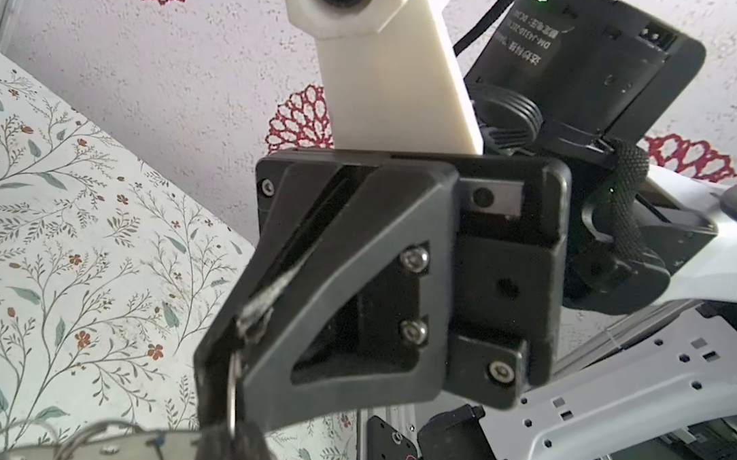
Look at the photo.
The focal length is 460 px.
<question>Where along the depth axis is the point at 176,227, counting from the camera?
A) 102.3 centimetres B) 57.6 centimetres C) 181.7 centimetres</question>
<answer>B</answer>
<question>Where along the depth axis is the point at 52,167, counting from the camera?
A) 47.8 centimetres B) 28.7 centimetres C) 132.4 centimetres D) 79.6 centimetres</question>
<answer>A</answer>
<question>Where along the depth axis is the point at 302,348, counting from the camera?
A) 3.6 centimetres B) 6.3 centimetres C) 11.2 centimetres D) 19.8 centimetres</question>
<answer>C</answer>
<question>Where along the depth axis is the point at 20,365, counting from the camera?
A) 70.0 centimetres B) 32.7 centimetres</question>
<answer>B</answer>
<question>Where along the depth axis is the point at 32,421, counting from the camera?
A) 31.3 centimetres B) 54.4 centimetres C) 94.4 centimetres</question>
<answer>A</answer>
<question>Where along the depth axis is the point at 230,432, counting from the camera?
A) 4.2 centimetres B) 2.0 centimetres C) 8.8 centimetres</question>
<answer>C</answer>
